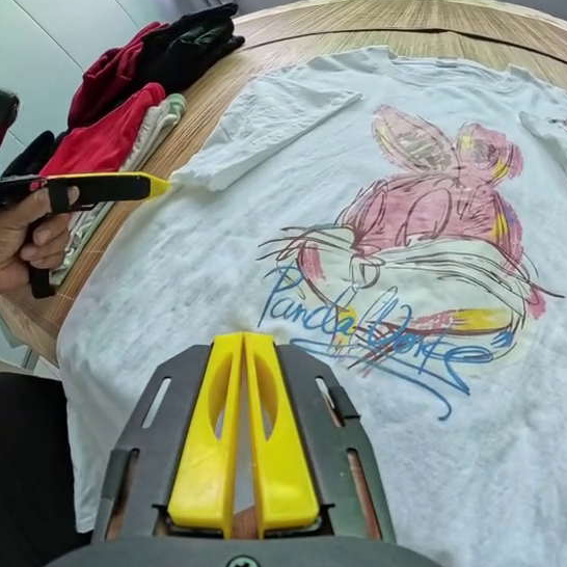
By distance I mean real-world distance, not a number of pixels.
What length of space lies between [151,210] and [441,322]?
302mm

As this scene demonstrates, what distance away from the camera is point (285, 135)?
306mm

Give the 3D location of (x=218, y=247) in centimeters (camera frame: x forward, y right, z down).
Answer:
(24.1, -5.4, -3.1)

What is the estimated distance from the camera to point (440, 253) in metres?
0.18

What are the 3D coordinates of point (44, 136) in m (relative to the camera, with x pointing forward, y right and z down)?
(0.513, -0.543, -0.395)

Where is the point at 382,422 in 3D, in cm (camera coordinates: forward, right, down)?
(13.2, 5.3, 6.8)

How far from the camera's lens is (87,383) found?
0.21 meters

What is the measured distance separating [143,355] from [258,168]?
20.7cm

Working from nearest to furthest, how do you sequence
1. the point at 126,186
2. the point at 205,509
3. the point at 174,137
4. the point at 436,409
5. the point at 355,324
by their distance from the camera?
1. the point at 205,509
2. the point at 436,409
3. the point at 355,324
4. the point at 126,186
5. the point at 174,137

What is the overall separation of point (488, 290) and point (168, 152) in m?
0.43

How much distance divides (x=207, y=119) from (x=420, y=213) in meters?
0.36

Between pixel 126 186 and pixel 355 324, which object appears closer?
pixel 355 324

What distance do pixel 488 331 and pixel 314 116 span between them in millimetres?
291

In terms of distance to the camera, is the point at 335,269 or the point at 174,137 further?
the point at 174,137

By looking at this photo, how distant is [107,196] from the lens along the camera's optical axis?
24.8cm

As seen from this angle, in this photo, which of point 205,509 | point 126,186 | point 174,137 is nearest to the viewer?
point 205,509

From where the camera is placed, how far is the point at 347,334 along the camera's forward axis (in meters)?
0.17

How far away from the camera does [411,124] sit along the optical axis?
26.7 centimetres

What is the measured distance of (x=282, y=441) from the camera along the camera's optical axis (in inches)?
2.69

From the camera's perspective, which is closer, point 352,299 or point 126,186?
point 352,299

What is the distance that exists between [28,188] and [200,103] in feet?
1.28

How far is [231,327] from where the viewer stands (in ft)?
0.64

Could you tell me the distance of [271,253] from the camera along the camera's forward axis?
0.22m
